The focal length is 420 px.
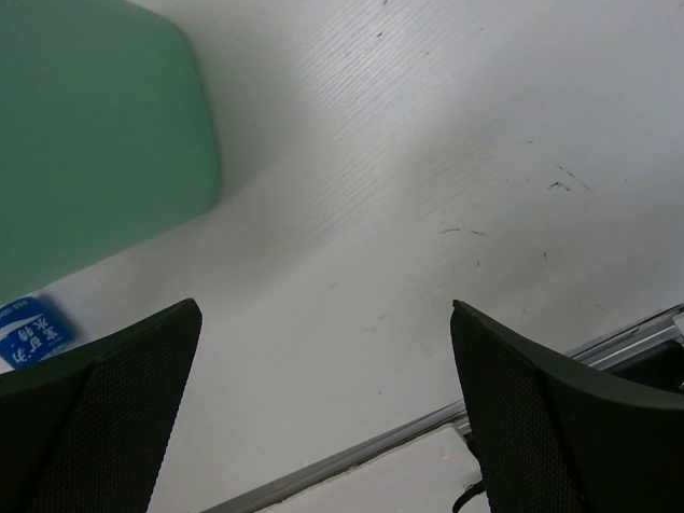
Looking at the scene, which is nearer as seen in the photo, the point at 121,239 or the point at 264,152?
the point at 121,239

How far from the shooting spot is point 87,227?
0.802 feet

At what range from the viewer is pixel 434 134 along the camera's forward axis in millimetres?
328

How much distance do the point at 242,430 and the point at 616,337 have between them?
0.386m

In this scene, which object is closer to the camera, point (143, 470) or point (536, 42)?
point (143, 470)

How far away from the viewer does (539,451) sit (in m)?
0.083

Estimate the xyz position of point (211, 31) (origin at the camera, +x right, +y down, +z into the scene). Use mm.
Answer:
(-108, -187, 351)

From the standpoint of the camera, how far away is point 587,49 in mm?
286

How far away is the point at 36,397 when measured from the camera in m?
0.071

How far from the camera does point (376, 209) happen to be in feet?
1.176

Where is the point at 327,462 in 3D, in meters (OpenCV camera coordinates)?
(-0.015, 0.226, 0.456)

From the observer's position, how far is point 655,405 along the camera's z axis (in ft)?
0.201

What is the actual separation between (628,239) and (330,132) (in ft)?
0.803

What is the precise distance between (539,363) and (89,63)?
0.281m

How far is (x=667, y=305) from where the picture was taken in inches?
12.56

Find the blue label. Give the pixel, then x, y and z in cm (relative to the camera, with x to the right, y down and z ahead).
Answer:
(25, 327), at (-34.9, 7.8, 45.9)

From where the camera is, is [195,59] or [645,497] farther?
[195,59]

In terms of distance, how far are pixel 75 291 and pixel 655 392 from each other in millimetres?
544
